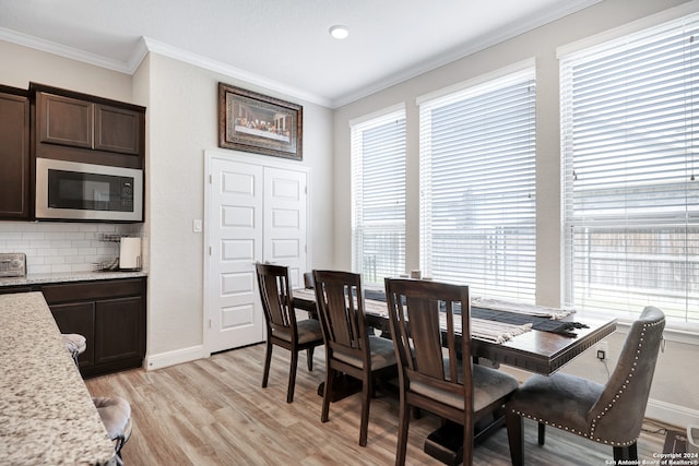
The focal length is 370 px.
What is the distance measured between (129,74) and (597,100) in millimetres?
4346

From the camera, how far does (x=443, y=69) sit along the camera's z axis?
3.67 m

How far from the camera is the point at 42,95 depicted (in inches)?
119

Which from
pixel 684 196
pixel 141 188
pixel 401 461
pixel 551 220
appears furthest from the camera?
pixel 141 188

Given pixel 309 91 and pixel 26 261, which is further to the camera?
pixel 309 91

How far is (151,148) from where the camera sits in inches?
134

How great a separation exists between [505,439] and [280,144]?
3.65 meters

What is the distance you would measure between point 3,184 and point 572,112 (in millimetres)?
4540

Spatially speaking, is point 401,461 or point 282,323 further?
point 282,323

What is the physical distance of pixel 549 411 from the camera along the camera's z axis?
1679 millimetres

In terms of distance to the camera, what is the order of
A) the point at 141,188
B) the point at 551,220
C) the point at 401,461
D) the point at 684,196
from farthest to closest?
the point at 141,188 → the point at 551,220 → the point at 684,196 → the point at 401,461

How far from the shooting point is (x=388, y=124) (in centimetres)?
434

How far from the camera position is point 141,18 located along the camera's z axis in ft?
9.78

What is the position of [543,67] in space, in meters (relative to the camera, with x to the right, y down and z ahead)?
(1.57, -1.34, 2.96)

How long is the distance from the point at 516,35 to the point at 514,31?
37 millimetres

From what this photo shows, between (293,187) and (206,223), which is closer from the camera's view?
(206,223)

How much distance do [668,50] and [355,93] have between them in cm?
303

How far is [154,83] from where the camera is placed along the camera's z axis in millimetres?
3406

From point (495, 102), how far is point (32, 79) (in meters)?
4.19

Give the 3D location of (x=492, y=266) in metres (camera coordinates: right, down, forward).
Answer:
(1.30, 0.31, 3.35)

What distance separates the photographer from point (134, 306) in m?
3.32

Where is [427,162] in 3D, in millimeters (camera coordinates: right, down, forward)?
(824, -749, 3867)

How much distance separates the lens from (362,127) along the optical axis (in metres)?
4.64
